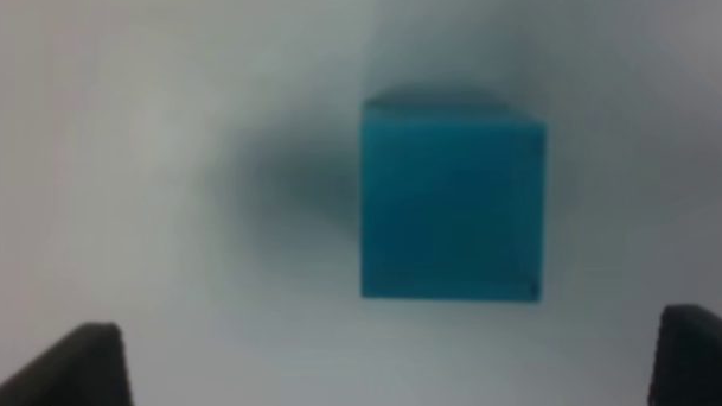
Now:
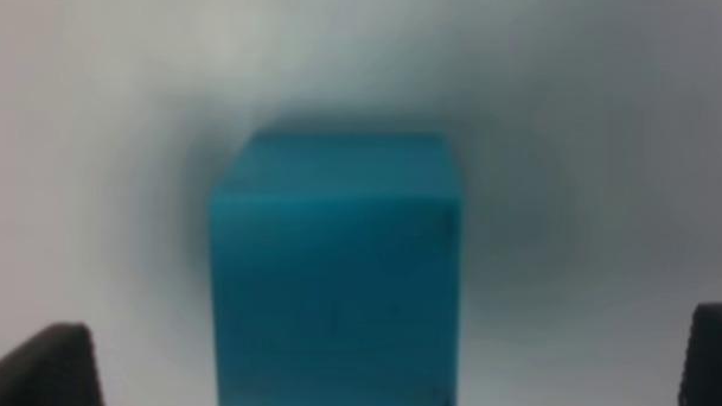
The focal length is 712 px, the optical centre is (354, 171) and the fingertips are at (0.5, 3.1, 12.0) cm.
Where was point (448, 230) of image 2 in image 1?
[537, 150]
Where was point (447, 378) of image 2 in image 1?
[535, 267]
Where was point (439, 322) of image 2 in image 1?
[529, 223]
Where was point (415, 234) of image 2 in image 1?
[513, 155]
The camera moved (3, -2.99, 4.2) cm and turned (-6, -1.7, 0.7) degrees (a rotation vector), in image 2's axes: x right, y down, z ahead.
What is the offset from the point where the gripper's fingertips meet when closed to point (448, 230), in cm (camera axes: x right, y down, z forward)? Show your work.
Match in image 1: (537, 150)
Lens distortion: small
With the camera's turn undone = (537, 150) rotated by (6, 1.7, -0.7) degrees = (561, 72)
Parallax in y = 72 − 230 = -158 px
Pixels from centre = 72 − 171 = -99 px
Depth = (focal length × move down − pixels from centre × move ahead) / parallax = (712 × (-2.99) − (-99) × 4.2) / (-158) = (-2128.88 − (-415.8)) / (-158) = -1713.08 / (-158) = 10.8 cm
Right of the camera = (x − centre x) × depth / focal length = (448 − 354) × 10.8 / 712 = 1.4 cm
Down from the camera = (y − centre y) × depth / focal length = (230 − 171) × 10.8 / 712 = 0.9 cm
Offset = (right, down, depth) − fingertips = (1.4, 0.9, 10.8) − (0.5, 3.1, 12.0) = (0.9, -2.2, -1.2) cm
Between the fingers? no
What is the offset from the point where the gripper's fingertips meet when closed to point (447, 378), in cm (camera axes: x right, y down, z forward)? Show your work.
Match in image 1: (535, 267)
Lens distortion: small
With the camera's turn undone = (535, 267) rotated by (6, 1.7, -0.7) degrees = (557, 190)
Parallax in y = 190 − 378 = -188 px
Pixels from centre = 190 − 171 = 19 px
Depth = (focal length × move down − pixels from centre × move ahead) / parallax = (712 × (-2.99) − 19 × 4.2) / (-188) = (-2128.88 − 79.8) / (-188) = -2208.68 / (-188) = 11.7 cm
Right of the camera = (x − centre x) × depth / focal length = (447 − 354) × 11.7 / 712 = 1.5 cm
Down from the camera = (y − centre y) × depth / focal length = (378 − 171) × 11.7 / 712 = 3.4 cm
Offset = (right, down, depth) − fingertips = (1.5, 3.4, 11.7) − (0.5, 3.1, 12.0) = (1.0, 0.3, -0.3) cm
Between the fingers? yes
